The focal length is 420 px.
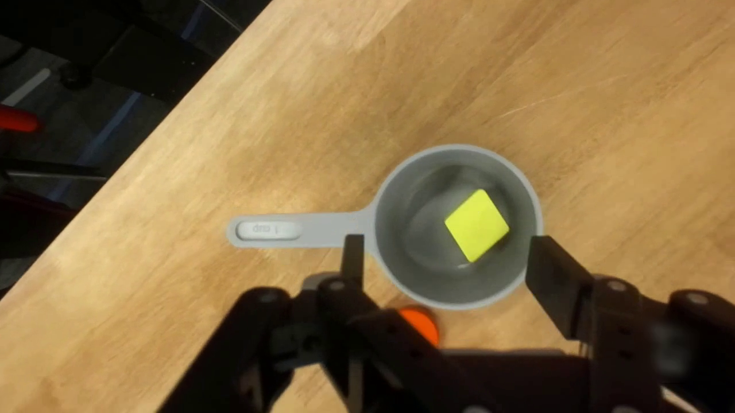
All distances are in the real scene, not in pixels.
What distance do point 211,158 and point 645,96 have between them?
0.927 feet

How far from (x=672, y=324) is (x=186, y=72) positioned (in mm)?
605

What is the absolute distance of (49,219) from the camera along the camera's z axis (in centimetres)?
60.9

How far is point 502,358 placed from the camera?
0.095m

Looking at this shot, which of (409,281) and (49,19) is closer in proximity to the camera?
(409,281)

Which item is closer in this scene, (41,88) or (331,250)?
(331,250)

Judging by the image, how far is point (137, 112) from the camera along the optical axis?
1139 millimetres

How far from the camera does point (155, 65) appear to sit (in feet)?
1.704

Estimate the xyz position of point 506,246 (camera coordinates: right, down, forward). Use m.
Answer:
(0.078, 0.022, 0.241)

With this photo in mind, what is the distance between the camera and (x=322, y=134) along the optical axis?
0.938 ft

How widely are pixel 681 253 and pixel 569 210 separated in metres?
0.067

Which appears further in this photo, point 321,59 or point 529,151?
point 321,59

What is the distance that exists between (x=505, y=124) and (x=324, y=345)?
19.9 centimetres

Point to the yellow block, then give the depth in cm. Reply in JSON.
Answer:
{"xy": [476, 225], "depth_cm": 23.4}

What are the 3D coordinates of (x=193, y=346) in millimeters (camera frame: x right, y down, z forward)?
(-128, 101, 308)

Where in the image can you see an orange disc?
(421, 325)

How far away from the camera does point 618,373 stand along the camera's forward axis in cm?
8.0

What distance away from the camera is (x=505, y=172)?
0.219m

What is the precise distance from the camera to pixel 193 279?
306mm
